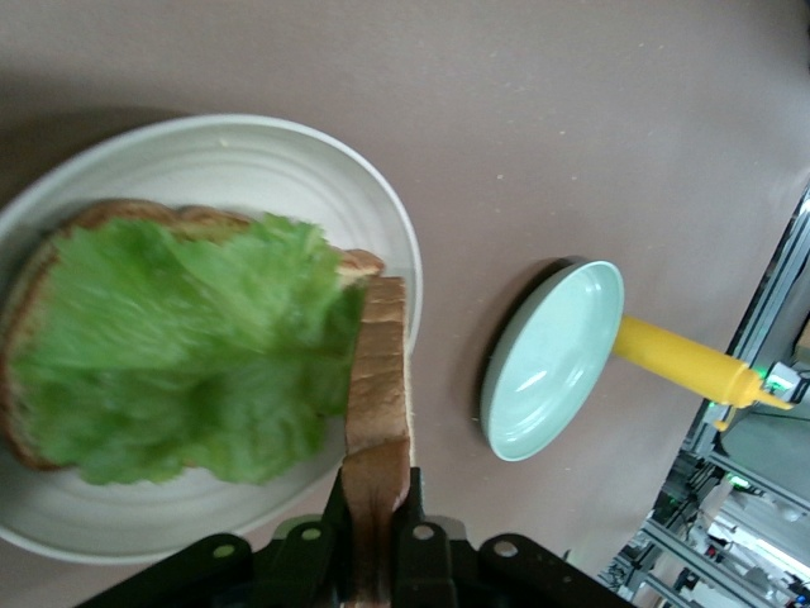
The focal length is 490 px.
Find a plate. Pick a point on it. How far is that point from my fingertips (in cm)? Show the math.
Where the fingertips would meet: pixel (378, 495), depth ≈ 16.4 cm
Plate: pixel (552, 348), depth ≈ 47.3 cm
Forward = object depth − fingertip depth = 47.3 − 16.4 = 30.9 cm
Right of the fingertips ≈ 14.8 cm
Down from the fingertips ≈ -2.4 cm
Straight-line distance = √(forward² + right² + down²) = √(30.9² + 14.8² + (-2.4)²) = 34.3 cm
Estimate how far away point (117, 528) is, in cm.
21.7
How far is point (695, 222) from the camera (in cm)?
64.8
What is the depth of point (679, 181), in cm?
54.8
